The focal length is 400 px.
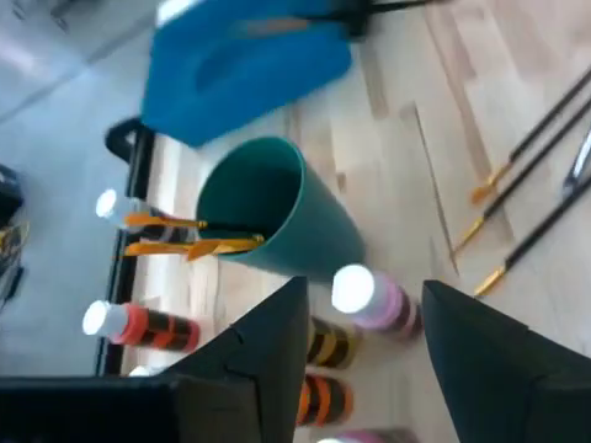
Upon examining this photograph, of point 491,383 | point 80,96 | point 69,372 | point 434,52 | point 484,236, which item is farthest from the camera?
point 80,96

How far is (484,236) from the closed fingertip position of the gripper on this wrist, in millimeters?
210

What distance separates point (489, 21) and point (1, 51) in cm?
543.4

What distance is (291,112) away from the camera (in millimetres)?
449

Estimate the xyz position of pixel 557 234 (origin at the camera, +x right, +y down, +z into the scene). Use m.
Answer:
(0.177, 0.009, 0.254)

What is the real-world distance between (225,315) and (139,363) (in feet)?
0.383

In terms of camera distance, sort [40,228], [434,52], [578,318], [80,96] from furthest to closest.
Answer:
1. [80,96]
2. [40,228]
3. [434,52]
4. [578,318]

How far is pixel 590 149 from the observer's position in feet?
0.858

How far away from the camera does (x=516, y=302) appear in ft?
0.829

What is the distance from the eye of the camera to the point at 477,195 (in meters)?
0.294

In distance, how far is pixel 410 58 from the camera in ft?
1.266

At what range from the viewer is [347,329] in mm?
311

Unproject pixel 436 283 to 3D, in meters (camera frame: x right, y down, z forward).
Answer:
(0.037, 0.016, 0.100)

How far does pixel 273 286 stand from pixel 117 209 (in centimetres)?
16.4

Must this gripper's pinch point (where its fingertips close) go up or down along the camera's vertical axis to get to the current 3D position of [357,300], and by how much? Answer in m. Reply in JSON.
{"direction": "down", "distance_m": 0.022}

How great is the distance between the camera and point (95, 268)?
2109 millimetres

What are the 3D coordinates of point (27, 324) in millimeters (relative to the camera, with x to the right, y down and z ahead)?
(-1435, 555, 2254)

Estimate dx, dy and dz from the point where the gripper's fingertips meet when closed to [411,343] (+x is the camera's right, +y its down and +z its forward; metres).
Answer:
(0.064, 0.068, 0.172)

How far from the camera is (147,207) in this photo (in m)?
0.410

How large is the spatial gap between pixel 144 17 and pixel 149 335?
3.239 meters

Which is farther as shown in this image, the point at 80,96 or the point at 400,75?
the point at 80,96

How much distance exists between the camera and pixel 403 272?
1.001 feet

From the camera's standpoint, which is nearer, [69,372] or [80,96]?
[69,372]

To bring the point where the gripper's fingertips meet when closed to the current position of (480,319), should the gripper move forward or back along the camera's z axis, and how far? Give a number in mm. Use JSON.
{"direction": "back", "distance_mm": 32}

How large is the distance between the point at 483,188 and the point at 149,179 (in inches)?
16.74

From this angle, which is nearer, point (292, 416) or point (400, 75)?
point (292, 416)

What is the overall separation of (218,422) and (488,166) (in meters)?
0.308
